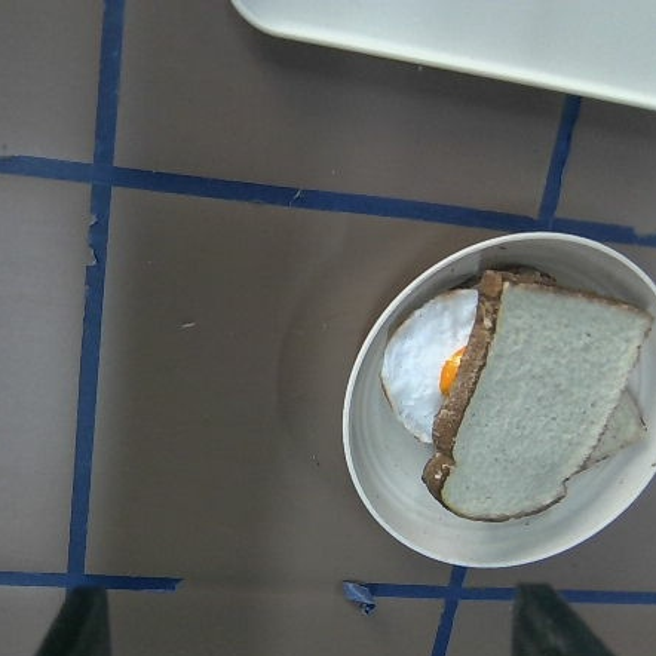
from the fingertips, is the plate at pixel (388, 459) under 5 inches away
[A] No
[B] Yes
[A] No
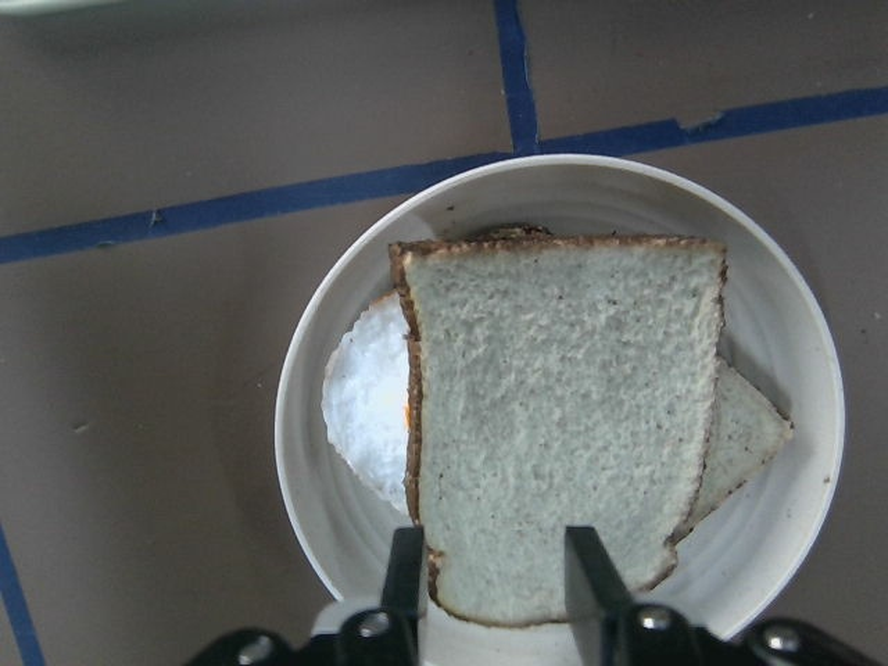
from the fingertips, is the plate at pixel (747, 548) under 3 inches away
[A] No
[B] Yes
[A] No
